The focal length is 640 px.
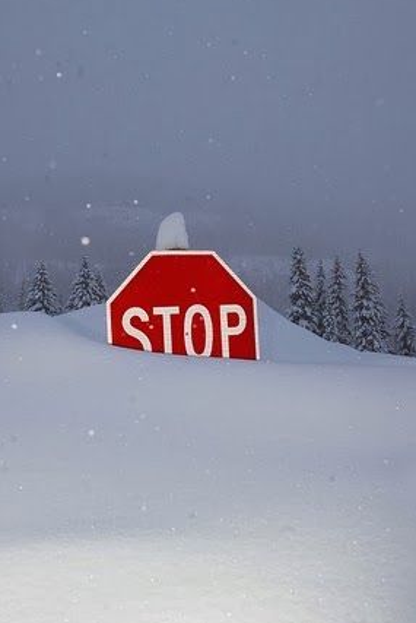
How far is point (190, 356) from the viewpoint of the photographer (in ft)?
21.8

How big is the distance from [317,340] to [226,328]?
7.38 meters

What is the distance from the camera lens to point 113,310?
698cm

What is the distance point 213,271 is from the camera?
717 centimetres

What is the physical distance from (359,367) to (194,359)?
1.66 metres

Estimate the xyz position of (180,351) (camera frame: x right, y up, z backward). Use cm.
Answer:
(-31, -45, -712)

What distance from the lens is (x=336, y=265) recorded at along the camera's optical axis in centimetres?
4206

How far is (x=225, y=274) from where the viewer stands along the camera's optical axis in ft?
23.4

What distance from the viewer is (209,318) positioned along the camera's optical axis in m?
7.09

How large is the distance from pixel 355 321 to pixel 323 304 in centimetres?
228

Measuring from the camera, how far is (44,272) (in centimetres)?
4126

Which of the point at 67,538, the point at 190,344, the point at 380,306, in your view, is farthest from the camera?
the point at 380,306

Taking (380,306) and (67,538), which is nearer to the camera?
(67,538)

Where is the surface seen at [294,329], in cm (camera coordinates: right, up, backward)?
(192, -41, -1444)

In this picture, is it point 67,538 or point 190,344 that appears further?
point 190,344

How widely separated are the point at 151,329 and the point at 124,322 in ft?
0.99

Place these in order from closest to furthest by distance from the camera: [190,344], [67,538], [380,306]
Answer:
[67,538]
[190,344]
[380,306]

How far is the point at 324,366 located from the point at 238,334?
3.51ft

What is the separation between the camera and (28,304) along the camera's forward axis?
40.7 metres

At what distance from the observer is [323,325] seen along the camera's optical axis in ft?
133

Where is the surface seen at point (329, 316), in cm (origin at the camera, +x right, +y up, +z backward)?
(775, -32, -4142)

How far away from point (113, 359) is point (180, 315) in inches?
57.7
